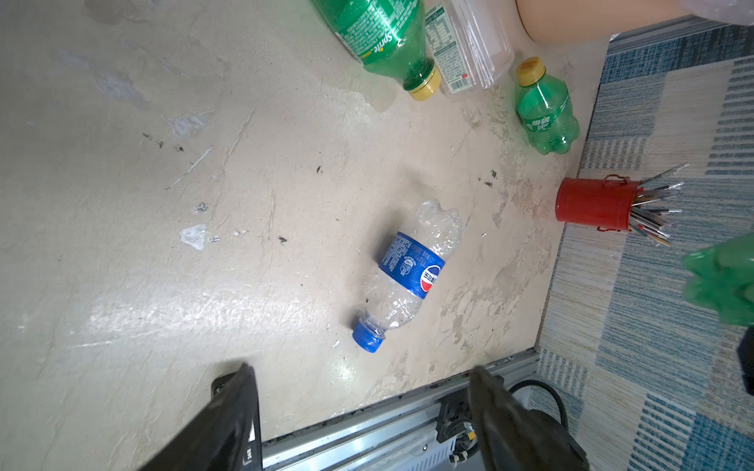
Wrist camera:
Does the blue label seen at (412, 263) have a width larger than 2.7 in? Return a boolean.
false

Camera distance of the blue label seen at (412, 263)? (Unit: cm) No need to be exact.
around 25 cm

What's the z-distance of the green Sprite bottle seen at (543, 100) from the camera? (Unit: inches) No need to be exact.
around 14 in

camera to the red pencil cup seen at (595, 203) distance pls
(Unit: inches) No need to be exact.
around 20 in

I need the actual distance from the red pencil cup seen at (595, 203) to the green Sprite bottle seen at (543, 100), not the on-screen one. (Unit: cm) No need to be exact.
around 28 cm

